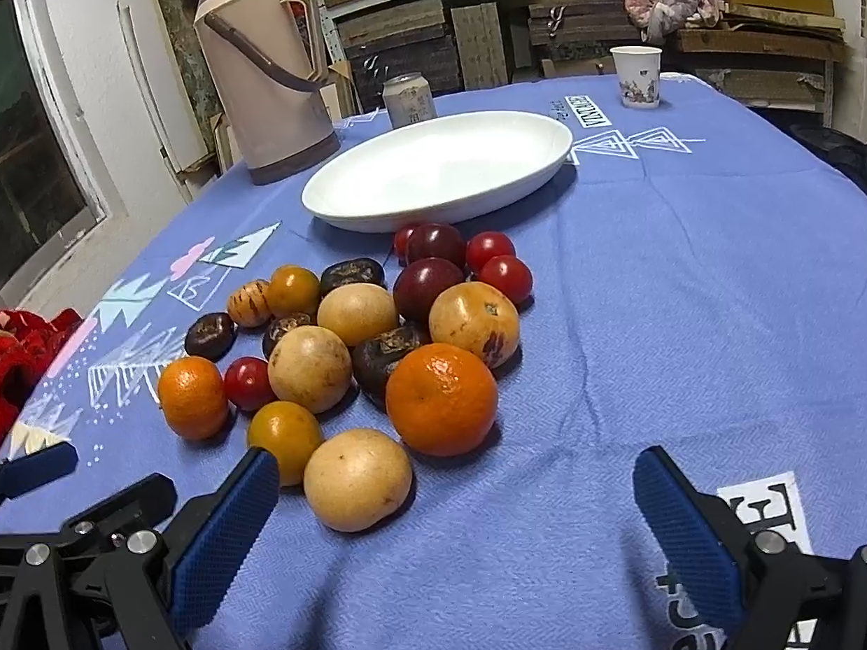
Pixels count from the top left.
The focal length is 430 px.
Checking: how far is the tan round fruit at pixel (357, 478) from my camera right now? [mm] It's roughly 149 millimetres from the lens.
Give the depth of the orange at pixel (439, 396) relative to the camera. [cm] 15.9 centimetres.
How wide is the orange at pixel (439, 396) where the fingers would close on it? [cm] 4.4 centimetres or so.
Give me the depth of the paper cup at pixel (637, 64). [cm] 44.5 centimetres or so.
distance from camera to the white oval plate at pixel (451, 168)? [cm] It's 41.8 centimetres away.
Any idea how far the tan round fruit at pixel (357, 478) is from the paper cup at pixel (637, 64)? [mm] Roughly 570 millimetres.
